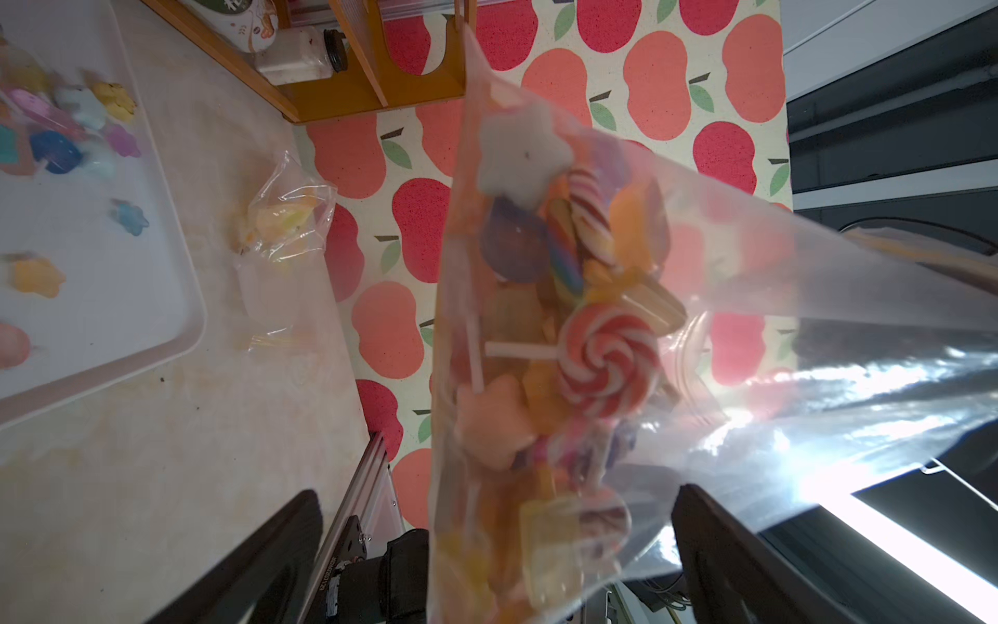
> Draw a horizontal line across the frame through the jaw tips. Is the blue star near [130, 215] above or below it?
above
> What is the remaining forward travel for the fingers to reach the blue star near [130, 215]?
188 mm
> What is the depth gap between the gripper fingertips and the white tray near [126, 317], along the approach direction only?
144 mm
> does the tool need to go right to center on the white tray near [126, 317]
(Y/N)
N
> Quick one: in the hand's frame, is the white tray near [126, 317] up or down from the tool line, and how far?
down 25 mm
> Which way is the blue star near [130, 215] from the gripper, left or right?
left
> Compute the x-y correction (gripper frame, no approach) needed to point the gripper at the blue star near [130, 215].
left 260 mm, up 29 mm
